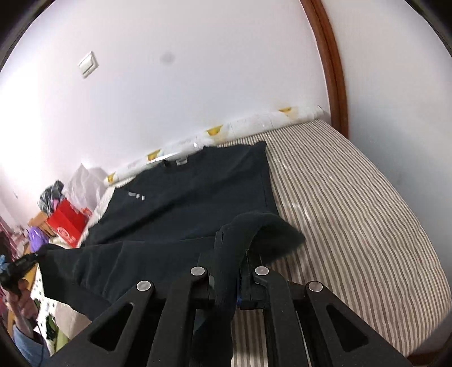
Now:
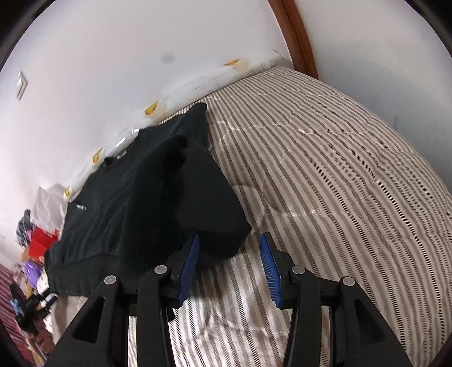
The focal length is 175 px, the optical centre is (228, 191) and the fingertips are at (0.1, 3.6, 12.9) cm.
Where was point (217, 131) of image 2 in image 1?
[274, 165]
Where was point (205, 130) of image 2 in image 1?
[266, 163]
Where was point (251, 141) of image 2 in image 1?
[299, 179]
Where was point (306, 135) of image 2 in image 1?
[334, 181]
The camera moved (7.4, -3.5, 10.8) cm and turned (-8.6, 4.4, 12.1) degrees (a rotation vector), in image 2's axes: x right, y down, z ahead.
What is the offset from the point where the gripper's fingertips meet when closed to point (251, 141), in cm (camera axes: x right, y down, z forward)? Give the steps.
In image 1: (299, 179)
Lens distortion: too large to triangulate
Depth by eye ≈ 23.1 cm
Right of the camera ≈ 3.1 cm
Down from the camera ≈ -6.9 cm
From the fingertips = (right, down, depth) - fingertips = (3.1, -6.9, 23.1) - (0.1, 3.6, 12.9) = (3.0, -10.5, 10.2) cm
Between the fingers? no
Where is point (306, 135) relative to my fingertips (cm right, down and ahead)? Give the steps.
In image 1: (334, 181)
Lens distortion: too large to triangulate
Depth by eye ≈ 19.8 cm
Right of the camera ≈ 10.0 cm
Down from the camera ≈ -7.2 cm
From the fingertips = (right, down, depth) - fingertips = (10.0, -7.2, 19.8) - (0.1, 3.6, 12.9) = (9.9, -10.8, 6.9) cm
Between the fingers? no
